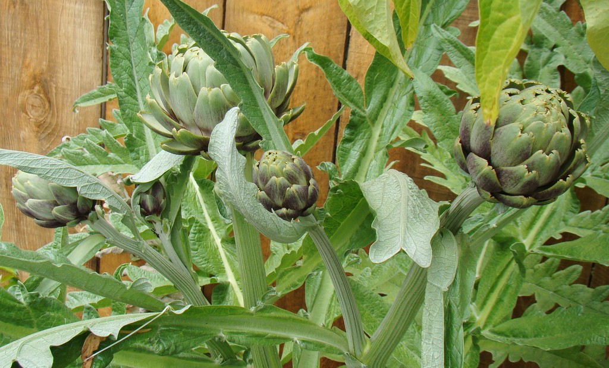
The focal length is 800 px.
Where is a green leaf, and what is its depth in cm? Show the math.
Location: (242, 187)
Endpoints: (213, 130), (281, 241)
Size in the image = √((281 - 213)² + (241 - 130)²) = 130 px
Actual size ≈ 8.6 cm
Depth = focal length · actual size / size in the image = 800 · 8.6 / 130 = 52.9 cm
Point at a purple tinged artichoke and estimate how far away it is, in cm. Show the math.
Location: (213, 95)
Endpoints: (140, 117), (297, 69)
Size in the image = √((297 - 140)² + (117 - 69)²) = 164 px
Actual size ≈ 12.0 cm
Depth = focal length · actual size / size in the image = 800 · 12.0 / 164 = 58.5 cm
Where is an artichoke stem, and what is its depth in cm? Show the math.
Location: (416, 286)
Endpoints: (369, 365), (473, 186)
Size in the image = √((473 - 369)² + (365 - 186)²) = 207 px
Actual size ≈ 14.4 cm
Depth = focal length · actual size / size in the image = 800 · 14.4 / 207 = 55.7 cm
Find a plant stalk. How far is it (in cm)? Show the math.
Location: (252, 273)
Endpoints: (247, 155), (264, 367)
Size in the image = √((264 - 247)² + (367 - 155)²) = 213 px
Actual size ≈ 16.3 cm
Depth = focal length · actual size / size in the image = 800 · 16.3 / 213 = 61.2 cm
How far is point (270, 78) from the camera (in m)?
0.599
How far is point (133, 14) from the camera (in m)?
0.658
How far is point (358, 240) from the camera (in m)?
0.601
